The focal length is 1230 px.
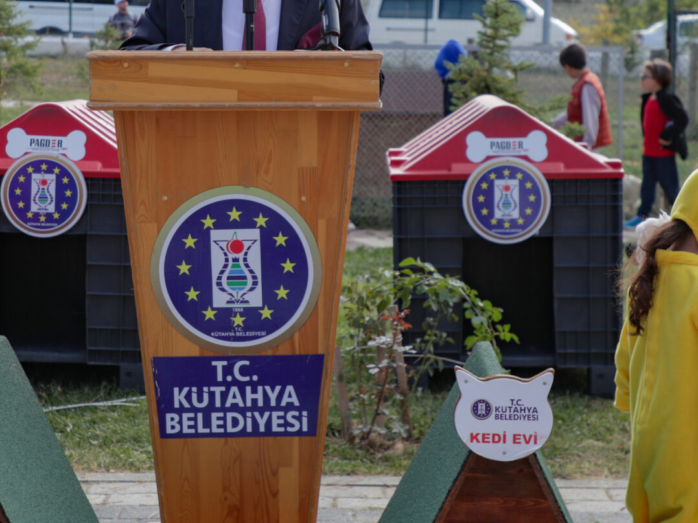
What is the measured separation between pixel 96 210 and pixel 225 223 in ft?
9.55

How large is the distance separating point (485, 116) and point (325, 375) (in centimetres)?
307

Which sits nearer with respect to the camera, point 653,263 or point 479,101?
point 653,263

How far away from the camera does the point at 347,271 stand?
880 centimetres

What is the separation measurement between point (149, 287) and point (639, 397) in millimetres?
1381

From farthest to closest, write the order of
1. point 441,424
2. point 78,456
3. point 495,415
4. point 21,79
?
point 21,79 > point 78,456 > point 441,424 > point 495,415

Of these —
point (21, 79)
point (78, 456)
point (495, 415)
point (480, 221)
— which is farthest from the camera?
point (21, 79)

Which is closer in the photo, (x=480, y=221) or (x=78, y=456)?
(x=78, y=456)

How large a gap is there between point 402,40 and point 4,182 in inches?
1028

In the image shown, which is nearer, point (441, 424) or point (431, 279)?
point (441, 424)

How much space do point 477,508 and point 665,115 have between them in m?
8.27

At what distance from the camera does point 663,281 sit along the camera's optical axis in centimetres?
339

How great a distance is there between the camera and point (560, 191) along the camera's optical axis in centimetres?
609

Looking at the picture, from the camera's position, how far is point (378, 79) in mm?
3098

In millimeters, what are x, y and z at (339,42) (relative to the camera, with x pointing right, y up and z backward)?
(-25, 614, -3403)

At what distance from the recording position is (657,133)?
10891 mm

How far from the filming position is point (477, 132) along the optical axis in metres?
6.12

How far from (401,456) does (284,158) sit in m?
2.35

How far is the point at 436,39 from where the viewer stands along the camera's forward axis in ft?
101

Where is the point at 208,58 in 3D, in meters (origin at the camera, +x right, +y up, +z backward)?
(-0.36, 0.52, -3.09)

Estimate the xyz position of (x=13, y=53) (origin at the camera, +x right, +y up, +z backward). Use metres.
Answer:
(-4.88, 3.03, -17.45)

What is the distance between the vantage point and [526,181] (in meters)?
6.05

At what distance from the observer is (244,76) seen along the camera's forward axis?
10.2ft
